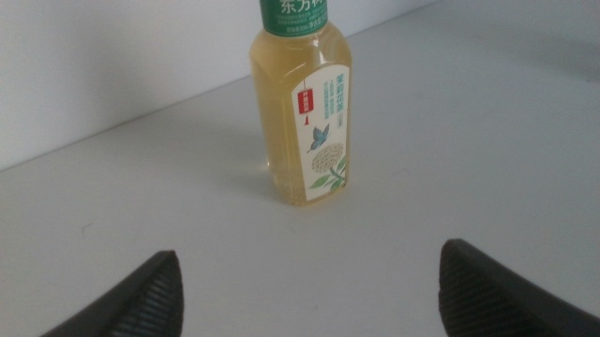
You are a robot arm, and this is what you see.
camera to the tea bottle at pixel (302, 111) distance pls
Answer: approx. 28.2 cm
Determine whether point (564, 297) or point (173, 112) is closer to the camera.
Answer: point (564, 297)
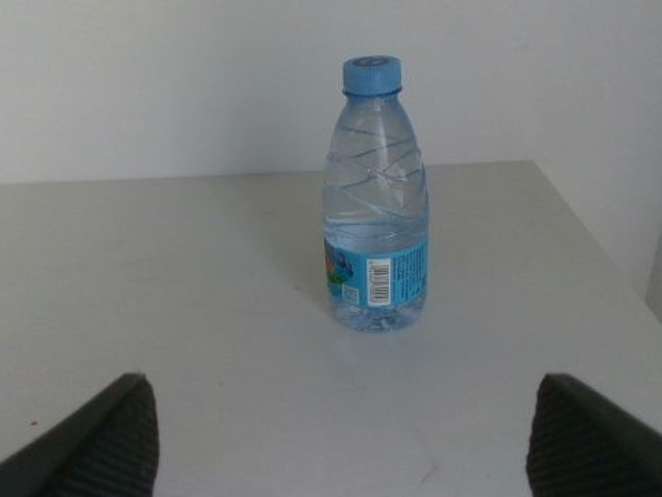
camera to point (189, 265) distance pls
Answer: approx. 49.1 cm
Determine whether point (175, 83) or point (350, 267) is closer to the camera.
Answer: point (350, 267)
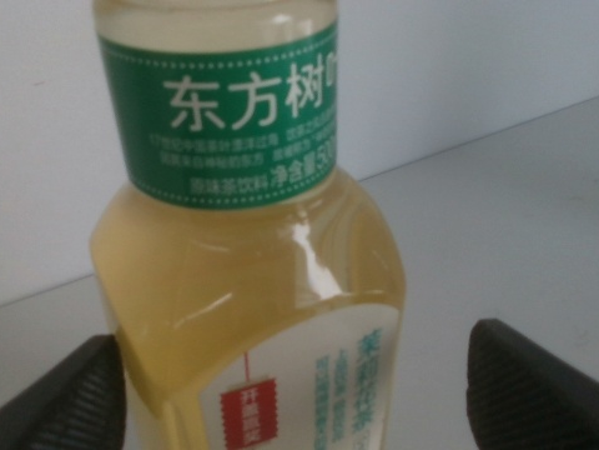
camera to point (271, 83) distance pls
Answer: approx. 32.7 cm
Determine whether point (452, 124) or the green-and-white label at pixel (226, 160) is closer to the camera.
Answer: the green-and-white label at pixel (226, 160)
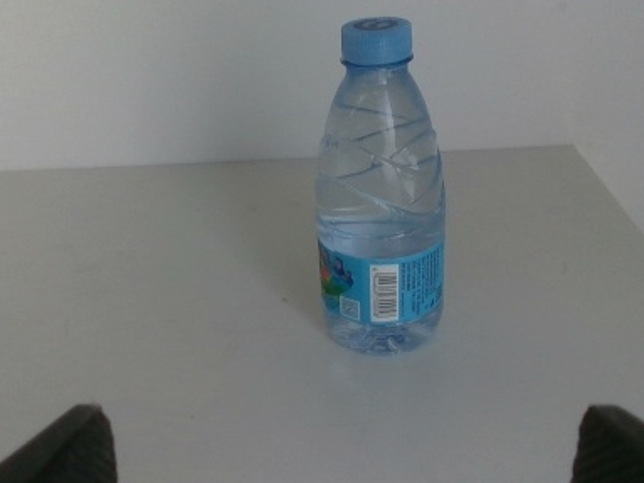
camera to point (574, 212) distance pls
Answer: approx. 53.9 cm
